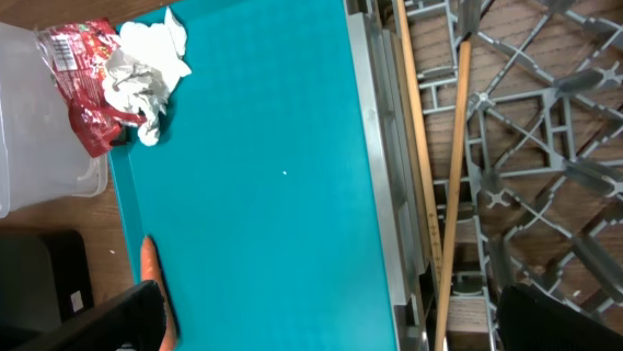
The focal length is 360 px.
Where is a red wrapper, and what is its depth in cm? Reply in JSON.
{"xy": [78, 45], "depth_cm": 34.9}
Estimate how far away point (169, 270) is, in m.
0.39
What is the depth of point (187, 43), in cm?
34.5
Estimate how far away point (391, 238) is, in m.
0.19
